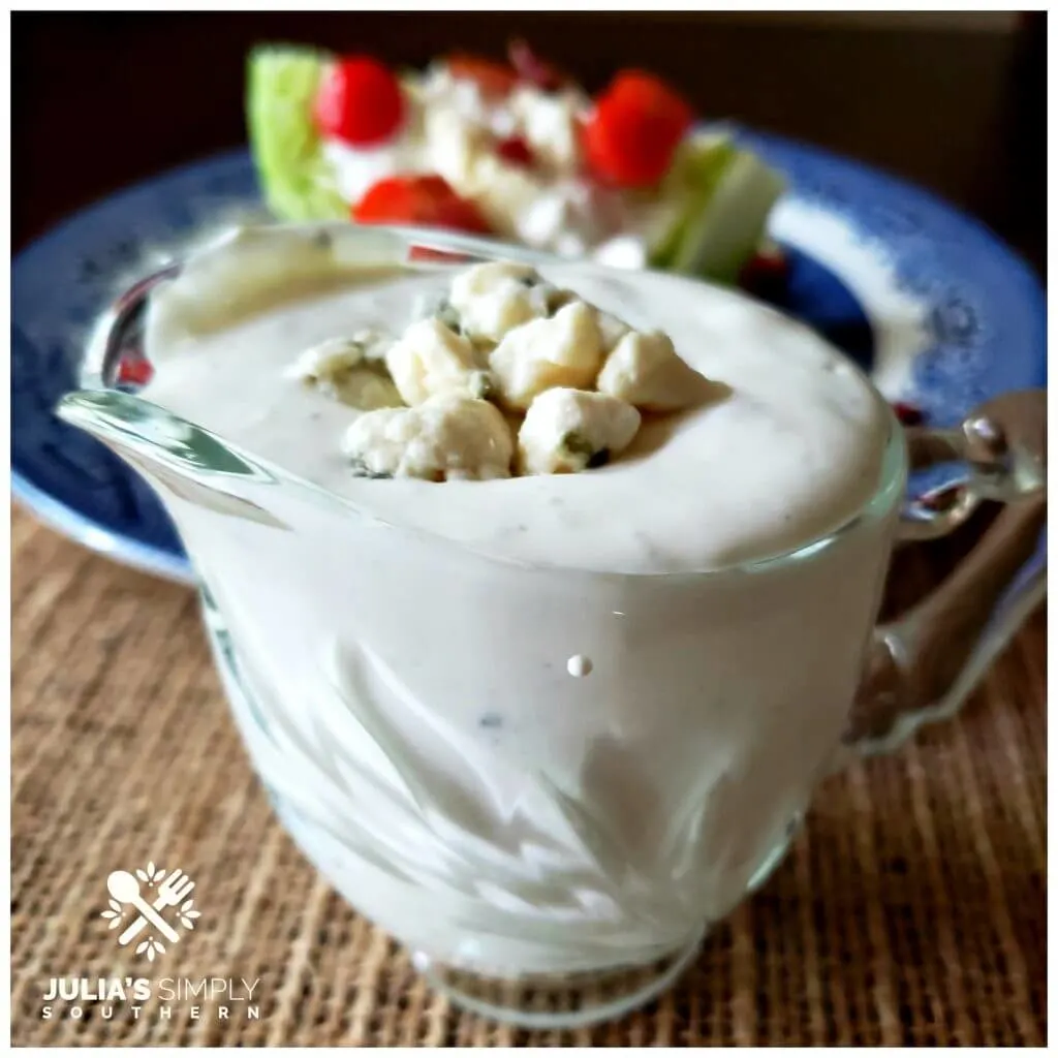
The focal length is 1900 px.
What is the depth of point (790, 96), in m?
0.576
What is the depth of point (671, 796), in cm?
26.6
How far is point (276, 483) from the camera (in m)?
0.252
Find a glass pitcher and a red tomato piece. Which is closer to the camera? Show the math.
Glass pitcher: pixel (562, 685), depth: about 25.4 cm
Red tomato piece: pixel (419, 206), depth: about 43.4 cm
Compare the depths: 25.4 < 43.4
Closer to the camera: glass pitcher
